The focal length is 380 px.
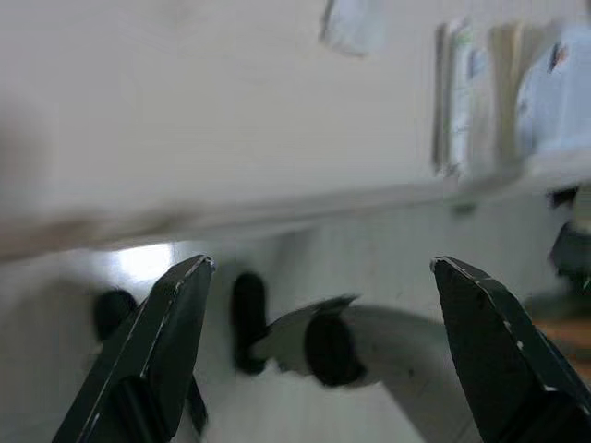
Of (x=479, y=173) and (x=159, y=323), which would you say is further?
(x=479, y=173)

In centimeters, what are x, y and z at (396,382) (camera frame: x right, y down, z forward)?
(8.7, 14.5, 33.2)

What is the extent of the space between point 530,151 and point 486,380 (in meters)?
0.423

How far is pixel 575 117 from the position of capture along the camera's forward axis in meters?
0.439

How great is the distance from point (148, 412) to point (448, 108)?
14.70 inches

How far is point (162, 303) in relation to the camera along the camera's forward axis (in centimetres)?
7.9

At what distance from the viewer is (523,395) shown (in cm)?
6.8

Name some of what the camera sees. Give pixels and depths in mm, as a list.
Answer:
- floor (387, 268): 905 mm

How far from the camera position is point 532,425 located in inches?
2.67

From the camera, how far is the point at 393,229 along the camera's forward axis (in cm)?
90.5

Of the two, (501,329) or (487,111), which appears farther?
(487,111)

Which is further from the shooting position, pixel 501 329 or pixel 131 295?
pixel 131 295

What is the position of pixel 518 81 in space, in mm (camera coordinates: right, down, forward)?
(237, -148, 404)

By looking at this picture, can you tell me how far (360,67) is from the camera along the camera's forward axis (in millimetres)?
321

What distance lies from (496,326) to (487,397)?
1.6 cm

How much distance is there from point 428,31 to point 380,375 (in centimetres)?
32.5

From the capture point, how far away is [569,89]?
424 mm

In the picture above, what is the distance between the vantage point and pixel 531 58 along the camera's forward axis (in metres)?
0.400
